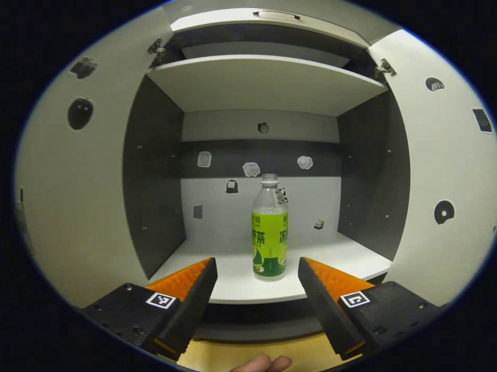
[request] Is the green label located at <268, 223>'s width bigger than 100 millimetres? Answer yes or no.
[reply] No.
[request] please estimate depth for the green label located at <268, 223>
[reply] 24.0 centimetres.
